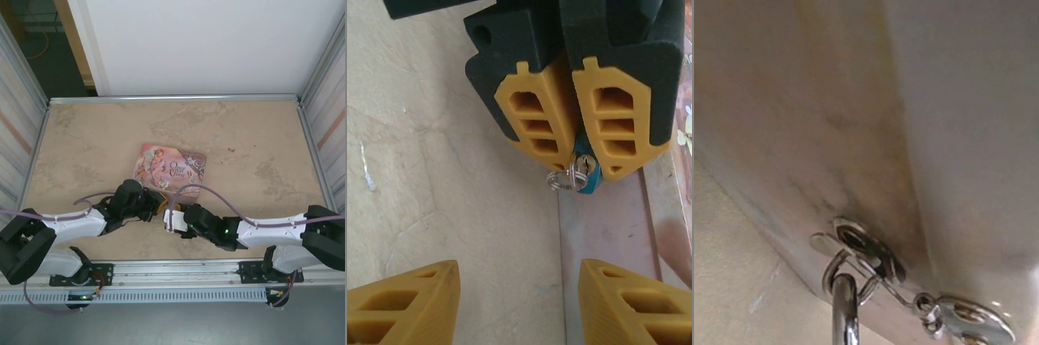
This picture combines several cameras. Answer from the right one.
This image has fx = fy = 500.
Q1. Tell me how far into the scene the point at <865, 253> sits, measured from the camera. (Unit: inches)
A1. Approximately 3.0 inches

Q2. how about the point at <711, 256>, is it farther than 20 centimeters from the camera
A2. Nope

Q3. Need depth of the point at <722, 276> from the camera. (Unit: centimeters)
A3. Approximately 14.4 centimeters

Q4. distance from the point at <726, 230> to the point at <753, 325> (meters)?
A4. Approximately 0.048 meters

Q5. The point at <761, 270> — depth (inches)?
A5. Approximately 6.3 inches

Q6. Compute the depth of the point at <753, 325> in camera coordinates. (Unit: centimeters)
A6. Approximately 16.9 centimeters

